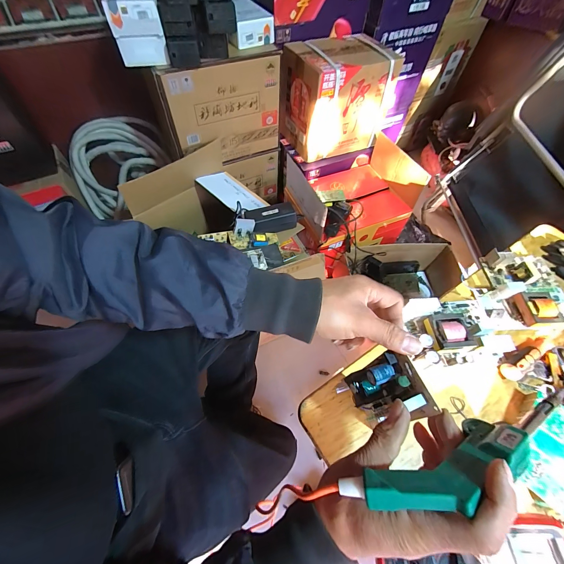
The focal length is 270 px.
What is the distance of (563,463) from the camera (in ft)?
1.080

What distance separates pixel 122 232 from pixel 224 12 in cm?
76.0

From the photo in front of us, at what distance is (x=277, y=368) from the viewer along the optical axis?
3.126ft

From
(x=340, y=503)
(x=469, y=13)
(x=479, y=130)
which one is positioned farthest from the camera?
(x=469, y=13)

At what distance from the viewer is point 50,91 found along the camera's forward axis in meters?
0.926

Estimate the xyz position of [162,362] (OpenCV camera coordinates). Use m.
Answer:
(-0.217, 0.146, 0.497)

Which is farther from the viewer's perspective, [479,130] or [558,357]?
[479,130]

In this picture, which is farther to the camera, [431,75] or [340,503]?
[431,75]

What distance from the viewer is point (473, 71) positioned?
1327 millimetres

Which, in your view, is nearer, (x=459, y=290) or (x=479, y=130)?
(x=459, y=290)

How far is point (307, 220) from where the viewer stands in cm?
87.8

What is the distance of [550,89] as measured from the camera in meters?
0.808

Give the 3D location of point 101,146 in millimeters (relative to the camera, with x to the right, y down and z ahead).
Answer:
(-683, -514, 1037)

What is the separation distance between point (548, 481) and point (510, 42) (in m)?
1.642

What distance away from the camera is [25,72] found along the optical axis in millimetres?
868

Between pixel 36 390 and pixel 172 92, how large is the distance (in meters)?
0.804

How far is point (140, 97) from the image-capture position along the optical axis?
1.052 meters

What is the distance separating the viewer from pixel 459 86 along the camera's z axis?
138.0cm

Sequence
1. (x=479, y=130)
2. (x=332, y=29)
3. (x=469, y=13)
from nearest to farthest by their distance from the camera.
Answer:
(x=332, y=29) < (x=479, y=130) < (x=469, y=13)

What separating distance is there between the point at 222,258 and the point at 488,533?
27.0 cm

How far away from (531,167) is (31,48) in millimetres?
1605

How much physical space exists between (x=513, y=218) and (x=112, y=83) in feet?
4.883

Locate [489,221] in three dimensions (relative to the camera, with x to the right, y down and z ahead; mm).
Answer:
(746, -217, 984)
